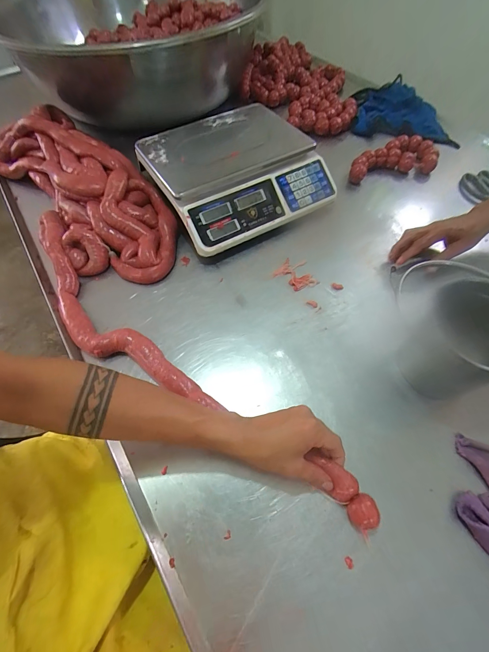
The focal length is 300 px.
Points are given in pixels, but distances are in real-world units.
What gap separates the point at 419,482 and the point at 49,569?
1.470 ft

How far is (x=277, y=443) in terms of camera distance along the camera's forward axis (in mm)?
346

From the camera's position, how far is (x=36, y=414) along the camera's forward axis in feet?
0.974

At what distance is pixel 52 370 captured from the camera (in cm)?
29.7

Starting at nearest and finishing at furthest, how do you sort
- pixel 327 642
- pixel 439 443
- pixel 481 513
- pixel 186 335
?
1. pixel 327 642
2. pixel 481 513
3. pixel 439 443
4. pixel 186 335

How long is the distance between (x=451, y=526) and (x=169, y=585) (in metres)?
0.347

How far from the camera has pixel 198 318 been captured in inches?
21.32

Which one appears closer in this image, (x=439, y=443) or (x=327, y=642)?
(x=327, y=642)

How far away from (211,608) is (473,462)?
0.369 meters

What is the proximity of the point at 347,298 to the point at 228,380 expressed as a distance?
0.261 m

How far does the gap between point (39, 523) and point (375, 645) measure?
39.1cm

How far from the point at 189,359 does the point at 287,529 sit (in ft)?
0.893

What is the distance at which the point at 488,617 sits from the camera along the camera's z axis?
0.328 m

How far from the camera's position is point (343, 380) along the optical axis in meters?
0.468

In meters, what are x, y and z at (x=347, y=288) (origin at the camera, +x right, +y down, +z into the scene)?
(0.190, -0.070, 0.556)

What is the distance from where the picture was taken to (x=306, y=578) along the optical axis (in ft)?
1.139

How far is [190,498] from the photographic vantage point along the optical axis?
39.2 centimetres

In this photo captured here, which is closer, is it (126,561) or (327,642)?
(327,642)

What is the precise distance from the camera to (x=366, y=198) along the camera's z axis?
68.4cm

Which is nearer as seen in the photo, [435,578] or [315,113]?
[435,578]

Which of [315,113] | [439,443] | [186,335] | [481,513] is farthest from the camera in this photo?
[315,113]

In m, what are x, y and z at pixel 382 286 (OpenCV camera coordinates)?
(0.254, -0.072, 0.555)

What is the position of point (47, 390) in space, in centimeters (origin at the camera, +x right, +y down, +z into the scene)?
(-19.3, 6.3, 29.4)
